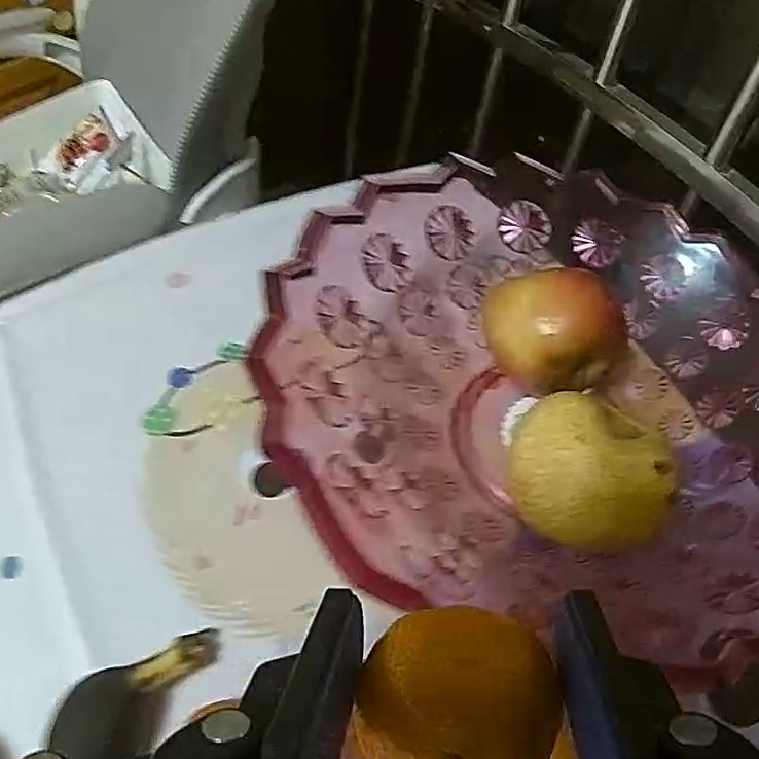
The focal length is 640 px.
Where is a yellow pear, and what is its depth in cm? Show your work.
Pixel: (593, 478)
Edge pixels: (511, 447), (669, 500)
Apparent span = sqrt((669 - 511)**2 + (500 - 447)**2) = 167 px
Real span ~ 6.5 cm
Depth = focal length * real span / apparent span = 640 * 6.5 / 167 = 24.9 cm
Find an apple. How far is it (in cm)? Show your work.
Pixel: (553, 325)
Edge pixels: (492, 352), (619, 309)
Apparent span = sqrt((619 - 492)**2 + (352 - 309)**2) = 134 px
Real span ~ 6.3 cm
Depth = focal length * real span / apparent span = 640 * 6.3 / 134 = 30.1 cm
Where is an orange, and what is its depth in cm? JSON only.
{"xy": [456, 720], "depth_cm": 10.4}
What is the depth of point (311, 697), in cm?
8.7
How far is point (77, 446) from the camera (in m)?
0.26
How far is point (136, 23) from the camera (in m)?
0.46
